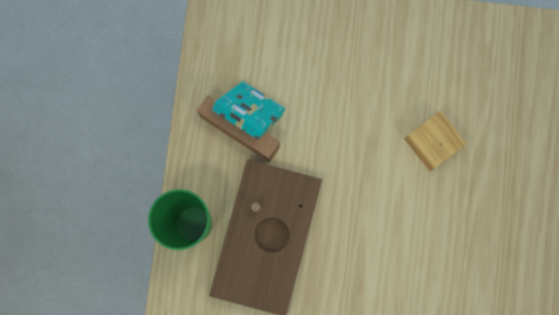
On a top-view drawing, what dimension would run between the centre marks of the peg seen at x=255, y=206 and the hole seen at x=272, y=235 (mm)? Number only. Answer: 47
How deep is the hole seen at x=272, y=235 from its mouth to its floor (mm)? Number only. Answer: 18
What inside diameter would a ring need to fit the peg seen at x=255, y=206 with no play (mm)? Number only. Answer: 13
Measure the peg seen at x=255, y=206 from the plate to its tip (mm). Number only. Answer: 27
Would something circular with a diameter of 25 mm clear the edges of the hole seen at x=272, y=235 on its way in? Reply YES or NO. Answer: YES
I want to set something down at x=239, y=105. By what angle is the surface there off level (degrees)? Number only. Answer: 44
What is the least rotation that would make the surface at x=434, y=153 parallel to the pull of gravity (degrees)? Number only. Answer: 90
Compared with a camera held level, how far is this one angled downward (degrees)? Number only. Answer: 79
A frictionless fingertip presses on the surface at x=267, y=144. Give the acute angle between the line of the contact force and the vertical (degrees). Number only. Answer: 0
